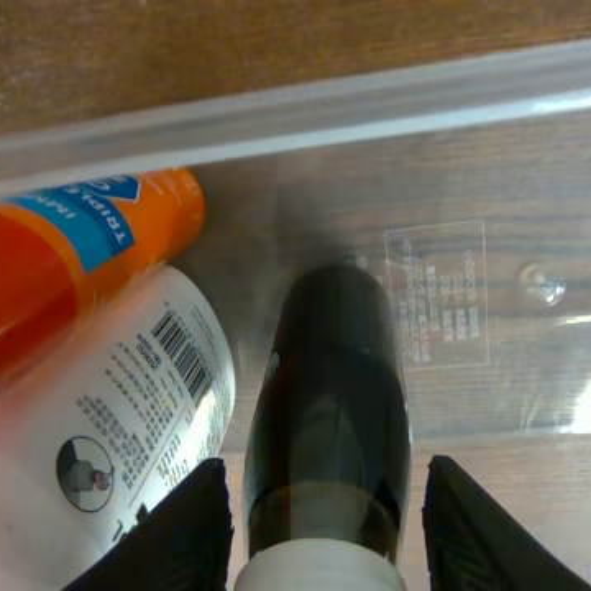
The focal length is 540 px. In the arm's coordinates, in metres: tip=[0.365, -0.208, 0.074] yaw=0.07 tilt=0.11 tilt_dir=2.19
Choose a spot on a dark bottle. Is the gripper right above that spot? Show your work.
Dark bottle: pixel (327, 457)
Where the gripper would land: (344, 310)
Error right in the image ≈ 0.001 m
Error up in the image ≈ 0.017 m, ignoring height (the point only appears below the landing spot because of the viewpoint)
Image right, in the arm's axes = (cos(yaw), sin(yaw)) = (cos(0.07), sin(0.07)) = (0.998, 0.070)
Image up, in the arm's axes = (-sin(yaw), cos(yaw)) = (-0.070, 0.998)
Move = error right × image right + error up × image up = 0.001 × (0.998, 0.070) + 0.017 × (-0.070, 0.998) = (0.000, 0.017) m
New position = tip + move = (0.365, -0.208) + (0.000, 0.017) = (0.365, -0.191) m
Length of the move = √(0.000² + 0.017²) = 0.017 m
Lined up (within 0.02 m)? 0.017 < 0.02, so yes
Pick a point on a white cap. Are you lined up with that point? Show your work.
White cap: pixel (317, 565)
Where the gripper would land: (344, 310)
Error right in the image ≈ 0.001 m
Error up in the image ≈ 0.013 m, ignoring height (the point only appears below the landing spot because of the viewpoint)
Image right, in the arm's axes = (cos(yaw), sin(yaw)) = (cos(0.07), sin(0.07)) = (0.998, 0.070)
Image up, in the arm's axes = (-sin(yaw), cos(yaw)) = (-0.070, 0.998)
Move = error right × image right + error up × image up = 0.001 × (0.998, 0.070) + 0.013 × (-0.070, 0.998) = (0.000, 0.013) m
New position = tip + move = (0.365, -0.208) + (0.000, 0.013) = (0.365, -0.195) m
Length of the move = √(0.000² + 0.013²) = 0.013 m
Lined up (within 0.02 m)? 0.013 < 0.02, so yes
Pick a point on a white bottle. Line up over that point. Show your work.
White bottle: pixel (7, 511)
Where the gripper would land: (344, 310)
Error right in the image ≈ -0.048 m
Error up in the image ≈ 0.005 m, ignoring height (the point only appears below the landing spot because of the viewpoint)
Image right, in the arm's axes = (cos(yaw), sin(yaw)) = (cos(0.07), sin(0.07)) = (0.998, 0.070)
Image up, in the arm's axes = (-sin(yaw), cos(yaw)) = (-0.070, 0.998)
Move = error right × image right + error up × image up = -0.048 × (0.998, 0.070) + 0.005 × (-0.070, 0.998) = (-0.048, 0.002) m
New position = tip + move = (0.365, -0.208) + (-0.048, 0.002) = (0.317, -0.206) m
Length of the move = √((-0.048)² + 0.002²) = 0.048 m
Lined up to begin with (within 0.02 m)? 0.048 ≥ 0.02, so no
